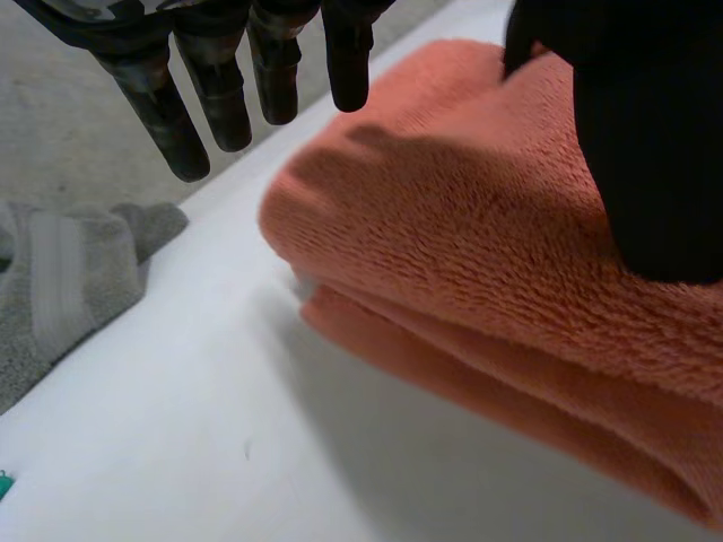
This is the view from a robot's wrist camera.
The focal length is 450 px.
> How much farther from the viewer is the spot at column 122, row 221 than the spot at column 139, row 435 in millimetres? Answer in JSON.
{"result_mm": 178}
> distance the spot at column 69, row 399 and the spot at column 271, row 444
(in millimetres) Answer in JSON.
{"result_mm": 185}
> Next: the spot at column 78, row 162 or the spot at column 250, row 189, which is closer to the camera? Answer in JSON.
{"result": "spot at column 250, row 189"}
> how far away is the spot at column 271, row 444 from the camera in this shot
(in millimetres) Answer in JSON.
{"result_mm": 179}
